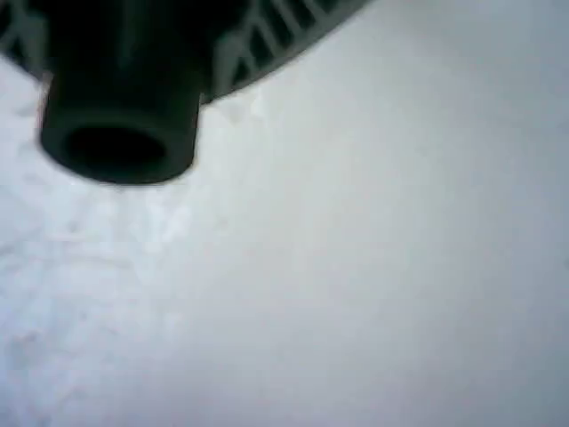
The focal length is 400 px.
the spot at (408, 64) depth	18 centimeters
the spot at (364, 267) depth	22 centimeters
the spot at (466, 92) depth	19 centimeters
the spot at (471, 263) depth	22 centimeters
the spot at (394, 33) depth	18 centimeters
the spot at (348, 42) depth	18 centimeters
